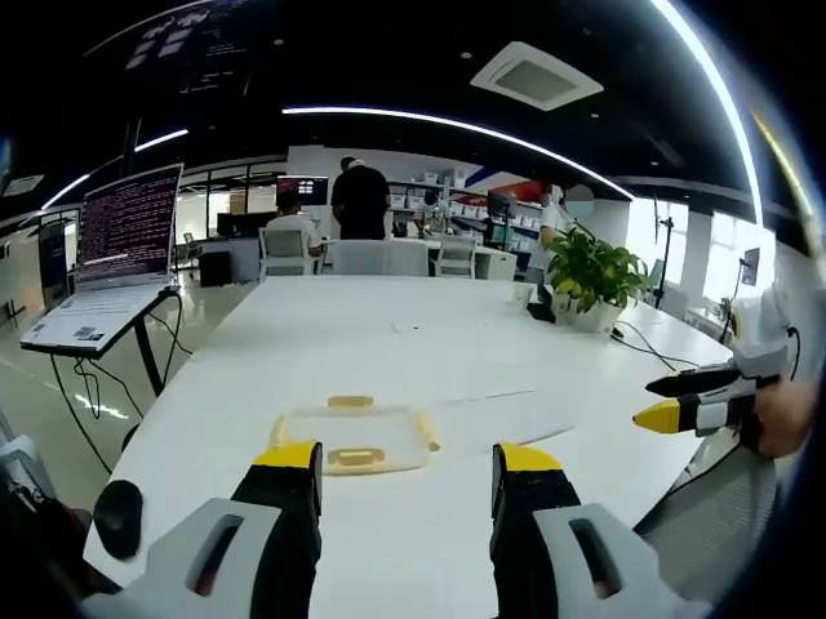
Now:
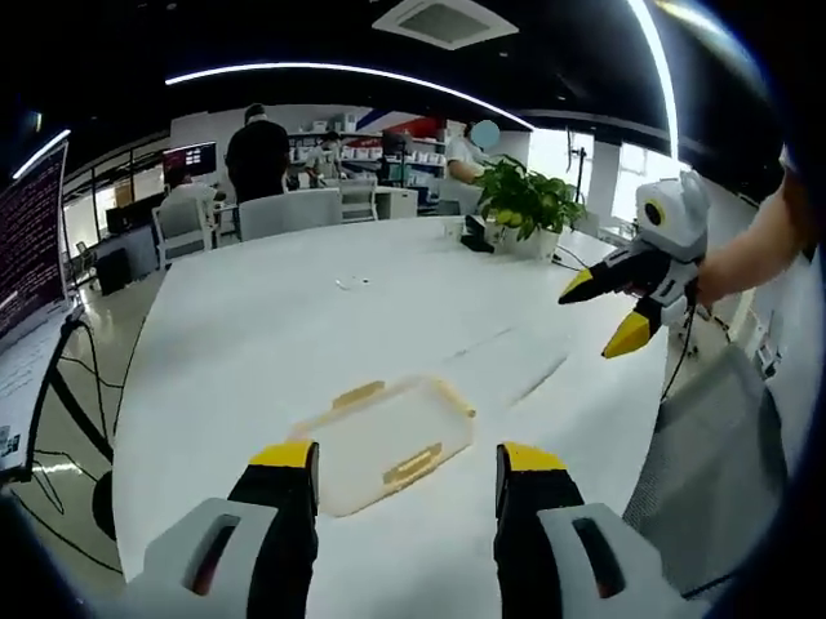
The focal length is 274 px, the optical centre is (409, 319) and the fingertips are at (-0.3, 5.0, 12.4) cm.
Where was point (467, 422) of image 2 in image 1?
[426, 452]
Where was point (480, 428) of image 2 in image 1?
[437, 461]
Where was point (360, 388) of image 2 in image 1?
[353, 397]
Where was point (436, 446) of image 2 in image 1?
[378, 452]
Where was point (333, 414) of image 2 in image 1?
[326, 411]
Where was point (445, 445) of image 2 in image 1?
[391, 457]
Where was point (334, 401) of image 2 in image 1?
[329, 400]
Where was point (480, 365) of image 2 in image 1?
[474, 414]
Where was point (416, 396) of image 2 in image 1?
[398, 420]
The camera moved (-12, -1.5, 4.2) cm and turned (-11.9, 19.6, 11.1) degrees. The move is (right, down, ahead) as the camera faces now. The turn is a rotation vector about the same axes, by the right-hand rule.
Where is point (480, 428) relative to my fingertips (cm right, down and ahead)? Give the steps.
Match in image 1: (437, 461)
Lens distortion: small
With the camera's turn undone = (437, 461) rotated by (11.9, -19.6, -11.1) degrees = (364, 397)
Disparity in x = 364 - 480 = -116 px
Pixels from centre = 364 - 409 = -45 px
Depth = (focal length × move right - pixels from centre × move ahead) / disparity = (274 × (-12) - (-45) × 4.2) / (-116) = (-3288 - (-189)) / (-116) = -3099 / (-116) = 26.7 cm
Right of the camera ≈ 7.6 cm
Down from the camera ≈ 11.6 cm
Offset = (right, down, depth) - fingertips = (7.6, 11.6, 26.7) - (-0.3, 5.0, 12.4) = (7.9, 6.6, 14.3) cm
Would the fingertips close on that exact spot? no
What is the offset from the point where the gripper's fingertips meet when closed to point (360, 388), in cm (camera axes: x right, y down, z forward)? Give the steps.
Match in image 1: (353, 397)
Lens distortion: small
With the camera's turn undone = (353, 397) rotated by (11.9, -19.6, -11.1) degrees = (262, 364)
Disparity in x = 262 - 360 = -98 px
Pixels from centre = 262 - 409 = -147 px
Depth = (focal length × move right - pixels from centre × move ahead) / disparity = (274 × (-12) - (-147) × 4.2) / (-98) = (-3288 - (-617.4)) / (-98) = -2670.6 / (-98) = 27.3 cm
Right of the camera ≈ -5.0 cm
Down from the camera ≈ 7.1 cm
Offset = (right, down, depth) - fingertips = (-5.0, 7.1, 27.3) - (-0.3, 5.0, 12.4) = (-4.7, 2.1, 14.9) cm
Would the fingertips close on that exact spot? no
